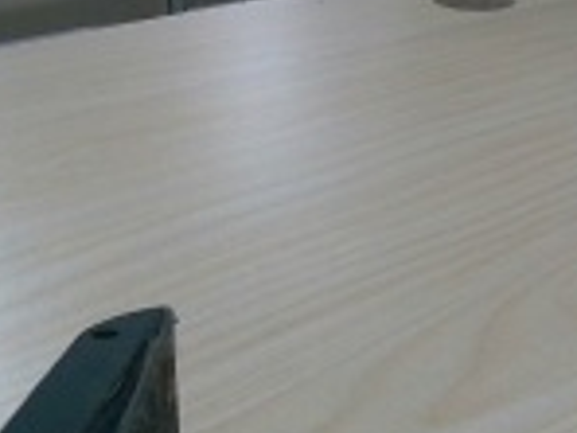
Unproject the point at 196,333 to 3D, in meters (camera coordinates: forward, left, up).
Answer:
(0.216, 0.023, -0.030)

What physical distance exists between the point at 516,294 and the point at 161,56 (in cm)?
25.5

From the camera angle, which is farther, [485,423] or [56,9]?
[56,9]

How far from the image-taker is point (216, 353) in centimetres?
20.8

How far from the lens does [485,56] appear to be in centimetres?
41.6

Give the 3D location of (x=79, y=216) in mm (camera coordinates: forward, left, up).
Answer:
(276, 66, -1)

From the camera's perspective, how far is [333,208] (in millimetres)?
277

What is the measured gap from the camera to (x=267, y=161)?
12.19 inches

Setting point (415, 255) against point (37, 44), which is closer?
point (415, 255)

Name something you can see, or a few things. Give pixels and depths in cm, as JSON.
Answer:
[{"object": "small round dark disc", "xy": [473, 1], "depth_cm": 50.9}]

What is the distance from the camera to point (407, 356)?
0.670 feet

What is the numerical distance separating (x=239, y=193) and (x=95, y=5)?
4.557 feet

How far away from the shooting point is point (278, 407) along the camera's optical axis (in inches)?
7.44

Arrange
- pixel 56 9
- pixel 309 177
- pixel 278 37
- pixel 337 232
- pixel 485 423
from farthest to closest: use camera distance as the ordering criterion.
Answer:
pixel 56 9 > pixel 278 37 > pixel 309 177 > pixel 337 232 > pixel 485 423

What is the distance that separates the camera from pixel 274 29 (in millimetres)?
466

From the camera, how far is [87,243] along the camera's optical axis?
26.0cm

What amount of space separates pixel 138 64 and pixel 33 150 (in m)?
0.105

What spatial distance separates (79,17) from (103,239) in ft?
4.604
